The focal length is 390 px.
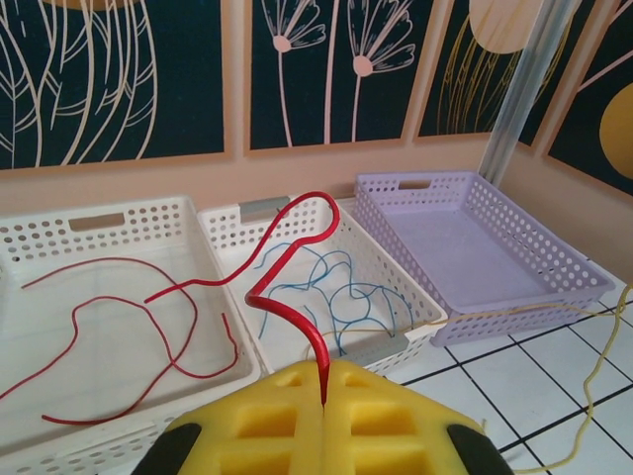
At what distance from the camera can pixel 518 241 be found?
657 millimetres

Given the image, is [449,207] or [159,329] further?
[449,207]

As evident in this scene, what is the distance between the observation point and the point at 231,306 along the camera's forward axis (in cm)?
40.7

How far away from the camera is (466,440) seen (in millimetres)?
61

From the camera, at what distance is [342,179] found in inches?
30.29

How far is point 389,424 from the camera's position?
0.241 ft

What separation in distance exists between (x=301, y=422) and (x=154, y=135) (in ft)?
1.932

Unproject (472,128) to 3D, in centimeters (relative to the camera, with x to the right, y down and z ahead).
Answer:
(34.0, -24.1, 84.0)

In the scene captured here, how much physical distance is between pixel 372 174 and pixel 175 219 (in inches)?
13.30

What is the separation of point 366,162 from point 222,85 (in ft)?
1.047

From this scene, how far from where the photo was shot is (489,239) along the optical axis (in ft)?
2.315

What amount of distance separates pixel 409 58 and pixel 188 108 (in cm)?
38.7

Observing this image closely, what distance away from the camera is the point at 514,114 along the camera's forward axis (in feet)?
2.730

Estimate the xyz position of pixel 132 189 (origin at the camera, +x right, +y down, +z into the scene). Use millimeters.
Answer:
(-284, -78, 606)

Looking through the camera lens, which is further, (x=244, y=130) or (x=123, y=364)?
(x=244, y=130)

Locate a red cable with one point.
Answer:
(311, 331)

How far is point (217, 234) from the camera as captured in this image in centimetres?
56.3

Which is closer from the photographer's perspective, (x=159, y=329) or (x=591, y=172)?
(x=159, y=329)
